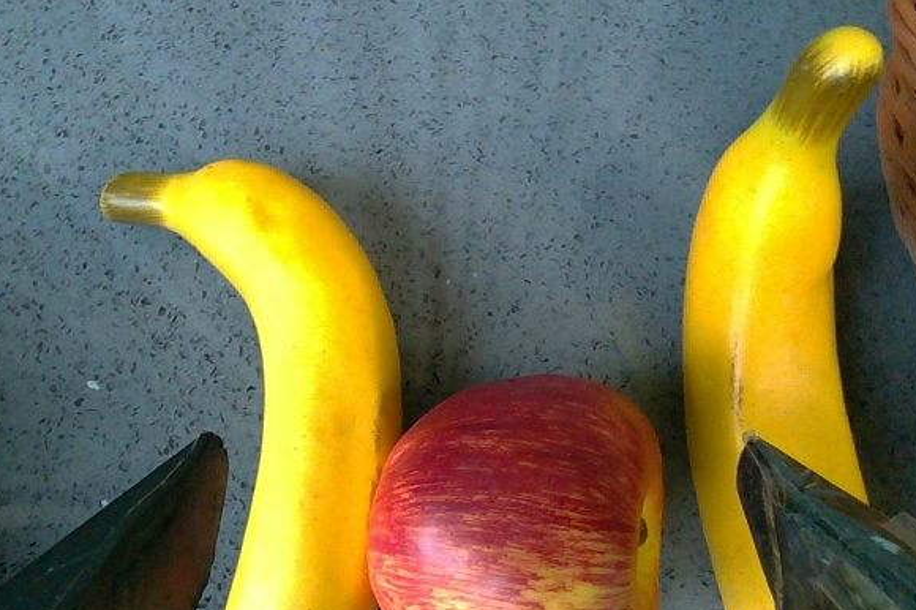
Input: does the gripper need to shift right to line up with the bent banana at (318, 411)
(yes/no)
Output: No.
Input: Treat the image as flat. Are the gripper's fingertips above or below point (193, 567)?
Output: In the image, the gripper's fingertips are above point (193, 567).
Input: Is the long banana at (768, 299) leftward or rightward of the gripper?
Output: Pretty sure it's right.
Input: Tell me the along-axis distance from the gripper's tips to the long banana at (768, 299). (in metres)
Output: 0.069 m ahead.
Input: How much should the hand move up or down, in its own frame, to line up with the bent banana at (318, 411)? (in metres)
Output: It's 0.032 m down in the gripper's frame.
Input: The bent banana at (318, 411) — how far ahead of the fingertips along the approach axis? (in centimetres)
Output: Still 5.3 cm.
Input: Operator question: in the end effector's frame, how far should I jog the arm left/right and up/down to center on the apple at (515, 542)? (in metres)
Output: You'd move 0.010 m right and 0.028 m down.
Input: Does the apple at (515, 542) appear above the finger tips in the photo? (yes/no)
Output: No.
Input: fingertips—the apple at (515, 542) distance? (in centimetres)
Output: It's 3.0 cm.
